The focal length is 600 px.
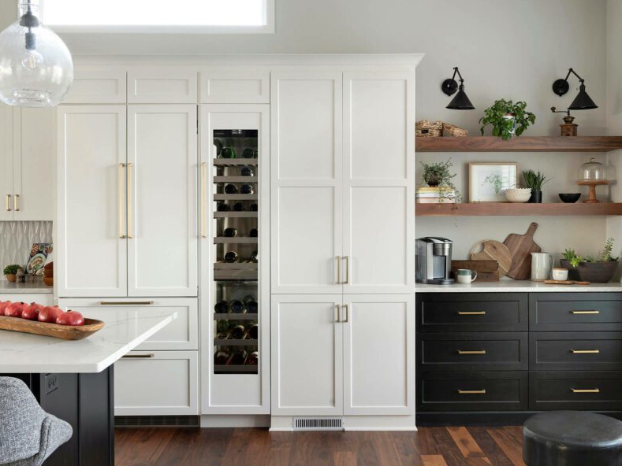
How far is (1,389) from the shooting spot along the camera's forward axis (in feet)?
5.56

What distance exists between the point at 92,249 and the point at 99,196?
0.33m

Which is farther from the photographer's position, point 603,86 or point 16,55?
point 603,86

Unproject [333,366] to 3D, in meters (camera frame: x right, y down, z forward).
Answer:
(0.14, 0.82, 3.72)

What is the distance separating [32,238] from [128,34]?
161 cm

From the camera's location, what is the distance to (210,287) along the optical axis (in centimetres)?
374

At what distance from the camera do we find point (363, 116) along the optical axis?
12.1 ft

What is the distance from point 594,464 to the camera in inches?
87.9

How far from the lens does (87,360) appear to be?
6.19ft

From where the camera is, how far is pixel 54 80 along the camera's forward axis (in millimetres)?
2126

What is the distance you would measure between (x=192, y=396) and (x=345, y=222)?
4.71 ft

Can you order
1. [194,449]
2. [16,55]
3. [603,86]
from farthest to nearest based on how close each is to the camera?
[603,86] → [194,449] → [16,55]

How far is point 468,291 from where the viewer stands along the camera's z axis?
12.3 ft

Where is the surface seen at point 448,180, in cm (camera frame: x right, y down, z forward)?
(96, -37, 419)

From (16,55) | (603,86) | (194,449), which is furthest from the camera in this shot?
(603,86)

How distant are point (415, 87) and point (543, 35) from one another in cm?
99

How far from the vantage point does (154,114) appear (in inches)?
146

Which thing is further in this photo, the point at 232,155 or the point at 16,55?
the point at 232,155

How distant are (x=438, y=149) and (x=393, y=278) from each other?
97 centimetres

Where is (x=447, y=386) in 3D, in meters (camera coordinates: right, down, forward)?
(0.86, 0.96, 3.78)

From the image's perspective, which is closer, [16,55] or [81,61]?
[16,55]

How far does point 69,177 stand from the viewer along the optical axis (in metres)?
3.73

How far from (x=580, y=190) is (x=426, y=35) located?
1.56 meters
